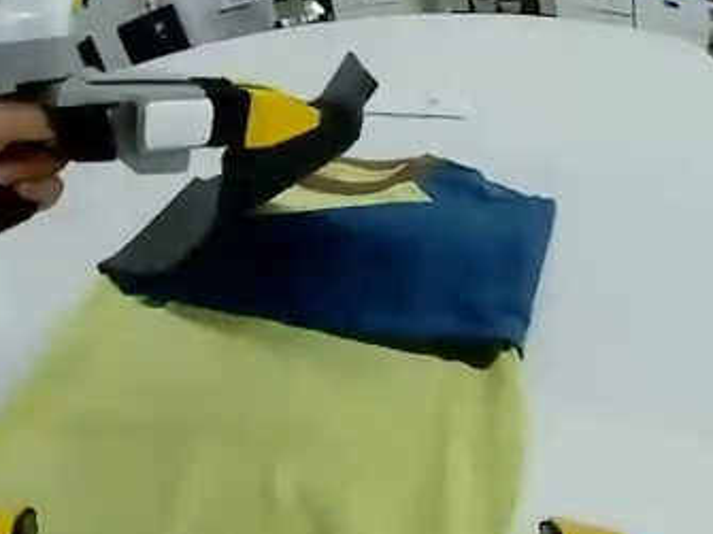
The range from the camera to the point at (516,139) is 0.41 m.
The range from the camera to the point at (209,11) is 2.46 m.
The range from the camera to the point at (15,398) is 0.25 m.
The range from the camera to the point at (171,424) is 0.22 m.
